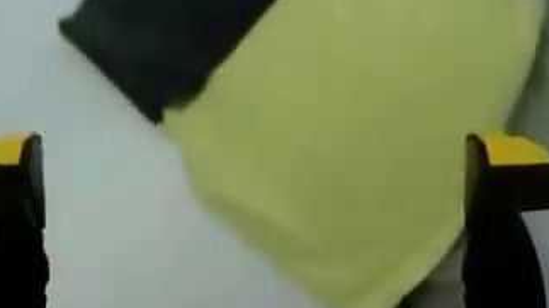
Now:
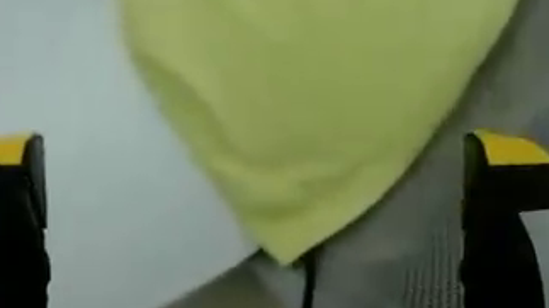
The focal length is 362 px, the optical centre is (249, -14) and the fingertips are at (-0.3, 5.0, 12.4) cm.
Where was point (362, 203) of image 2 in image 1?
[429, 264]
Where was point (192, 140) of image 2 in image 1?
[273, 256]
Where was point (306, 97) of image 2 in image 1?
[363, 192]
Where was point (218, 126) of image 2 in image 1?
[291, 237]
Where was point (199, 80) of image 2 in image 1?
[265, 204]
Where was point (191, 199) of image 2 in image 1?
[278, 302]
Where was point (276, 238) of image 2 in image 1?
out of view
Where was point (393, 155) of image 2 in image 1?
[450, 215]
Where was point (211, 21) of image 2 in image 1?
[265, 150]
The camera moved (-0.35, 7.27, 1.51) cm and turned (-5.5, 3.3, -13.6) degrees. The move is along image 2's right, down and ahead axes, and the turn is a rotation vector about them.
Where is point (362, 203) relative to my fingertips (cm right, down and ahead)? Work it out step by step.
Same point in image 1: (429, 264)
Lens distortion: too large to triangulate
Depth by eye ~ 18.9 cm
Right of the camera ~ 7.1 cm
Down from the camera ~ 13.6 cm
From the fingertips = (right, down, depth) - fingertips = (7.1, 13.6, 18.9) - (-0.3, 5.0, 12.4) = (7.4, 8.6, 6.5) cm
Would the fingertips close on that exact spot? no
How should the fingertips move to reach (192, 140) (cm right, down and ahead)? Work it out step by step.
Same point in image 1: (273, 256)
Lens distortion: too large to triangulate
Depth by eye ~ 20.2 cm
Right of the camera ~ -3.4 cm
Down from the camera ~ 9.3 cm
From the fingertips = (right, down, depth) - fingertips = (-3.4, 9.3, 20.2) - (-0.3, 5.0, 12.4) = (-3.1, 4.3, 7.8) cm
Would the fingertips close on that exact spot? no
